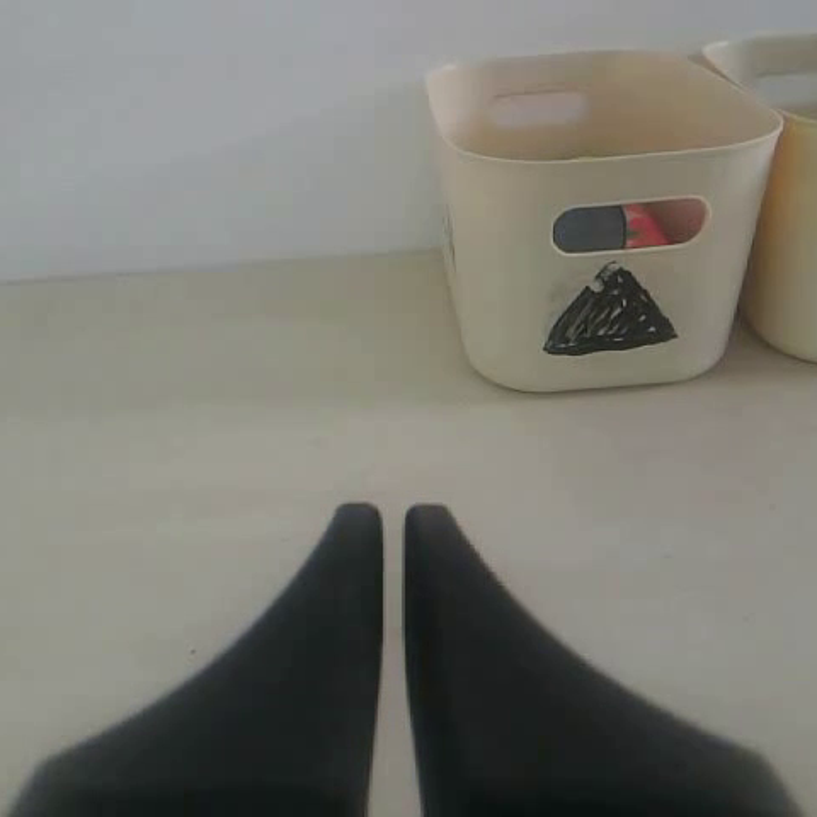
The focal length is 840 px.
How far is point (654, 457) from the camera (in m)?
0.417
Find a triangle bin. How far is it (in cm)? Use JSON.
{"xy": [608, 257], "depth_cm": 41.6}
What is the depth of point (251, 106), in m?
0.594
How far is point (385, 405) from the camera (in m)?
0.471
